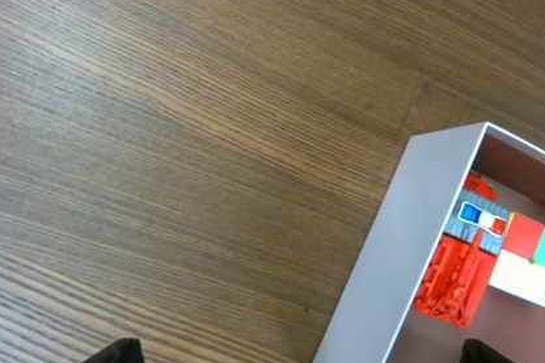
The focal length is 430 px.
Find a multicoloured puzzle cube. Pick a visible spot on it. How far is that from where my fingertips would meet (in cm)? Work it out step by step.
Where the fingertips would meet: pixel (299, 360), depth ~ 9.5 cm
Multicoloured puzzle cube: pixel (533, 254), depth ~ 27.1 cm
Ahead = object depth - fingertip depth = 27.1 - 9.5 = 17.6 cm
Right of the fingertips ~ 14.8 cm
Down from the fingertips ~ -0.5 cm
Distance = sqrt(ahead**2 + right**2 + down**2) = sqrt(17.6**2 + 14.8**2 + (-0.5)**2) = 23.0 cm
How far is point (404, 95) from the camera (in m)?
0.303
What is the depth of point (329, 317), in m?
0.304
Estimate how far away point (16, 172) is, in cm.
26.1
